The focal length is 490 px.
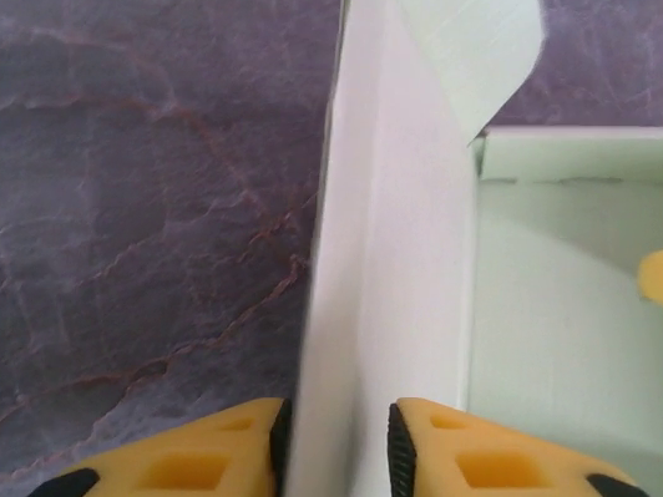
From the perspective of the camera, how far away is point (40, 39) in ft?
0.444

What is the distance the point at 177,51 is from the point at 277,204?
0.195 feet

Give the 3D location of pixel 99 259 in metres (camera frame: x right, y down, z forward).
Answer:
(-0.066, 0.003, 0.139)

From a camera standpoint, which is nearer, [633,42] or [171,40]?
[171,40]

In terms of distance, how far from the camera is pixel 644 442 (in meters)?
0.173

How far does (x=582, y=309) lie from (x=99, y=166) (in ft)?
0.585

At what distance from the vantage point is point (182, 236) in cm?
15.3

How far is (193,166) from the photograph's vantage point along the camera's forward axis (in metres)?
0.157

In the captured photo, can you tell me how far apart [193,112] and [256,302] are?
0.215 feet

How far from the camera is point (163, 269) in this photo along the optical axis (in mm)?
149

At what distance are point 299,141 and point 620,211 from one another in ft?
0.424

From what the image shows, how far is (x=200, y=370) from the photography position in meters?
0.153

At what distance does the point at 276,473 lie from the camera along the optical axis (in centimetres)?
7.5

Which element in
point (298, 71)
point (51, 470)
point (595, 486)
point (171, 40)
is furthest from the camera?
point (298, 71)

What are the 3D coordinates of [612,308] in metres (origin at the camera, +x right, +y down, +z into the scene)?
(0.108, 0.023, 0.187)

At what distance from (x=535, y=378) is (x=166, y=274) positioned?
141 millimetres

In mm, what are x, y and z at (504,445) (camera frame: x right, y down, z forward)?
(24, 28, 69)

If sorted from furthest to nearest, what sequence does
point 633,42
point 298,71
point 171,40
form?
point 633,42, point 298,71, point 171,40

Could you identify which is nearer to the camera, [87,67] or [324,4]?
[87,67]

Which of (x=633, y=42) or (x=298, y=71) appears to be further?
(x=633, y=42)

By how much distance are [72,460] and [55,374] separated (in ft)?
0.078

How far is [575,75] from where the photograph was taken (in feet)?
0.960

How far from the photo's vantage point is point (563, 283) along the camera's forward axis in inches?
7.59
